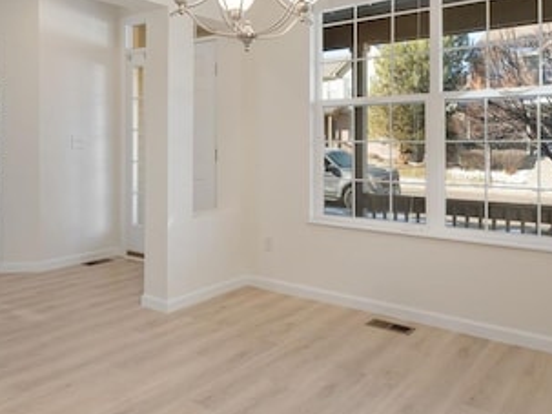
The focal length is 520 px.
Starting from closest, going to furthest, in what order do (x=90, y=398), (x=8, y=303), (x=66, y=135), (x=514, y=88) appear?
(x=90, y=398), (x=514, y=88), (x=8, y=303), (x=66, y=135)

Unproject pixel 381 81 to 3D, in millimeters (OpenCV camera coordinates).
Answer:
(804, -975, 3937)

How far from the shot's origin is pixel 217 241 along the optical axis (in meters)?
4.42

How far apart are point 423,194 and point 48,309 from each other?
292cm

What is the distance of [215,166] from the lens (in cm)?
475

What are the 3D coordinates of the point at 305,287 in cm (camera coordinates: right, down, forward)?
(23, 63, 440)

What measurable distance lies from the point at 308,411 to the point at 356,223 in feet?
5.86

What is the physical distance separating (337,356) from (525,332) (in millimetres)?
1206

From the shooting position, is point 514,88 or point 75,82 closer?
point 514,88

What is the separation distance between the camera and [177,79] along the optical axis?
3879mm

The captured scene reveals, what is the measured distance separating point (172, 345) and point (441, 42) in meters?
2.73

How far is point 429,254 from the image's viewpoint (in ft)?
12.3

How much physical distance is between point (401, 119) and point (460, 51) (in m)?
0.62

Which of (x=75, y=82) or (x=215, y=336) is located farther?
(x=75, y=82)

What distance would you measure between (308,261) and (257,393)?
5.60 feet

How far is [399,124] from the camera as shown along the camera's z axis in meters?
3.89

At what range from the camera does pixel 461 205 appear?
12.1ft

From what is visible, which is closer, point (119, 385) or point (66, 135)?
point (119, 385)

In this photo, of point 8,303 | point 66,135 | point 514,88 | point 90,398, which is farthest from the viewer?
point 66,135

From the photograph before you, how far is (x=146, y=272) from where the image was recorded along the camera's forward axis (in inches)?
162

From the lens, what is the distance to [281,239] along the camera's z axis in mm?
4502

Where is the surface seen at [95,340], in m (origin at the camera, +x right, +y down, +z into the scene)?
(-1.16, 0.83, 3.41)

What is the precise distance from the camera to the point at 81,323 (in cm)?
369
